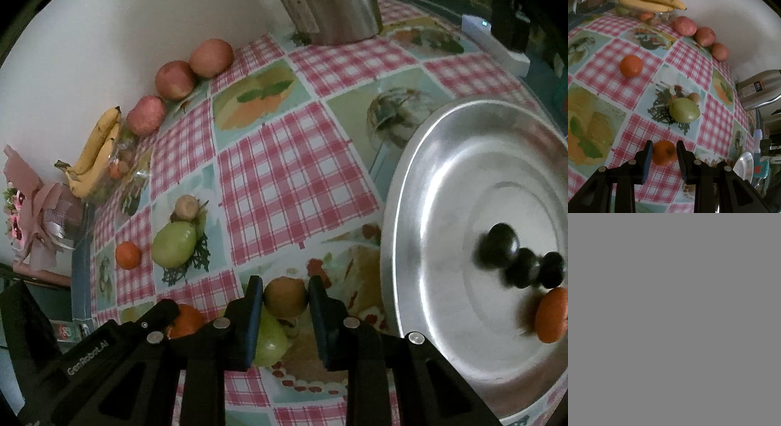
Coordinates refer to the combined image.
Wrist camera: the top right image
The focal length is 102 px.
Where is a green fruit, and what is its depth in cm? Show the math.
Location: (684, 110)
Edges: (682, 97), (686, 123)
Span in pixels = √((686 − 682)² + (123 − 97)²) = 26 px
Physical span ≈ 3.9 cm
Distance from the camera = focal length × physical span ÷ span in pixels = 102 × 3.9 ÷ 26 = 15.3 cm
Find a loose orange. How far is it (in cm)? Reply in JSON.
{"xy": [630, 66], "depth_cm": 12.7}
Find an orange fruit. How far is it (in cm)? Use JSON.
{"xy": [664, 152], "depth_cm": 11.0}
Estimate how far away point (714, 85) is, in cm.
23.4
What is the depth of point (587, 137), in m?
0.107
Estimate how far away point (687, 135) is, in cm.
17.1
